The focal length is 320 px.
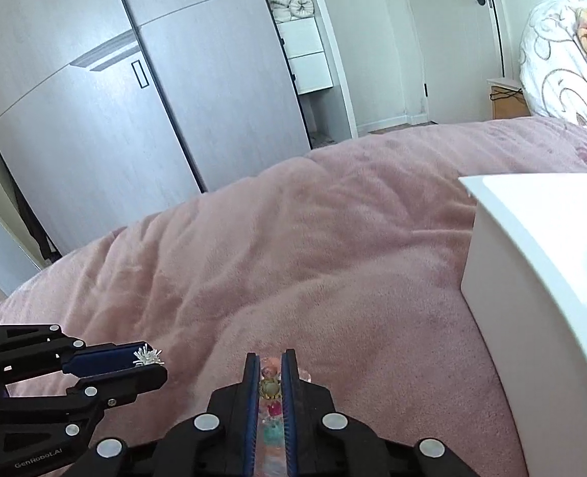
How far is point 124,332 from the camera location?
265mm

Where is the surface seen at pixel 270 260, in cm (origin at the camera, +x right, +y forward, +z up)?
(-2.1, 29.4, -2.1)

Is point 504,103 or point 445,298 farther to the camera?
point 504,103

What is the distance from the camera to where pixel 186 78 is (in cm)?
125.3

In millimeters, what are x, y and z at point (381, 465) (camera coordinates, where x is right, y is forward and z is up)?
(21, 55, -50)

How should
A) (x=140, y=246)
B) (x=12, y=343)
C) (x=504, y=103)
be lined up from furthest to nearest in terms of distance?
(x=504, y=103) > (x=140, y=246) > (x=12, y=343)

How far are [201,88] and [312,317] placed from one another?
1382 mm

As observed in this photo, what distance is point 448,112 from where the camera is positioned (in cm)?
194.5

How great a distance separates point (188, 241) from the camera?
0.345 m

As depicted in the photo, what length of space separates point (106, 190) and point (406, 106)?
84.97 inches

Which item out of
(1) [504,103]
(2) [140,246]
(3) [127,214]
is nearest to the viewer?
(2) [140,246]

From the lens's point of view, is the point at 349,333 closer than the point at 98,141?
Yes

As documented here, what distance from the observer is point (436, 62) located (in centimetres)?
179.2

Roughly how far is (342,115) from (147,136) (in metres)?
0.994

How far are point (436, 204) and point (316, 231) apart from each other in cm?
12.7

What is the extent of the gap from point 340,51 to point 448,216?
6.634 feet

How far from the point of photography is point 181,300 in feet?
0.929

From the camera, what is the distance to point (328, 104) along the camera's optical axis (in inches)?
65.89

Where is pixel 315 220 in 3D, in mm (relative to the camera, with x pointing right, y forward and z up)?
(21, 307, 18)

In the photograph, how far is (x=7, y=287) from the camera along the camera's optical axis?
3.691ft

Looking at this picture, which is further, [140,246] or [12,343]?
[140,246]

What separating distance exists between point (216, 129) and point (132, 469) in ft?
4.994

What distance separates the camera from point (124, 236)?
1.281 feet
